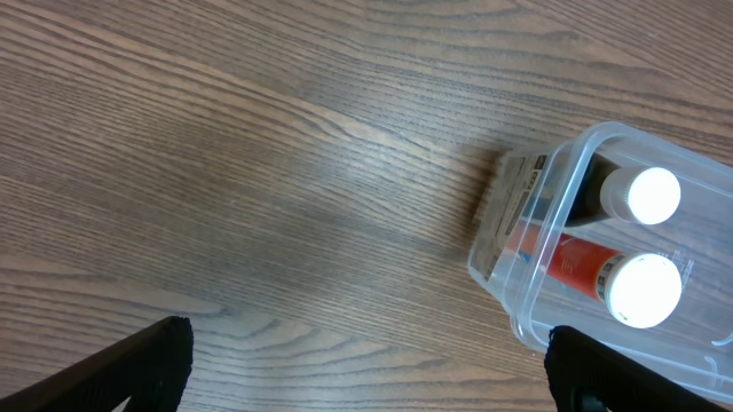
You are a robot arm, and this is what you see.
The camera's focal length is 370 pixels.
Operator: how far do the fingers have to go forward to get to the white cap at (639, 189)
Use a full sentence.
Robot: Moving straight along its axis, the tool tip reaches the level of the white cap at (639, 189) after 99 millimeters.
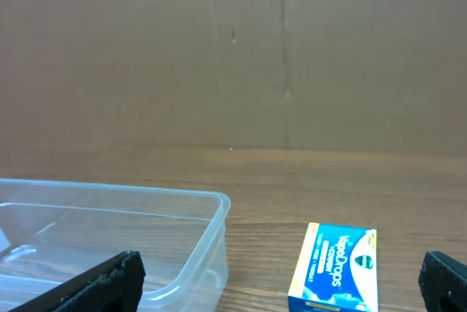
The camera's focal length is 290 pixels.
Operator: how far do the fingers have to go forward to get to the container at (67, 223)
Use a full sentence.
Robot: Moving straight along its axis, the tool tip reaches the level of the container at (67, 223) after 217 millimeters.
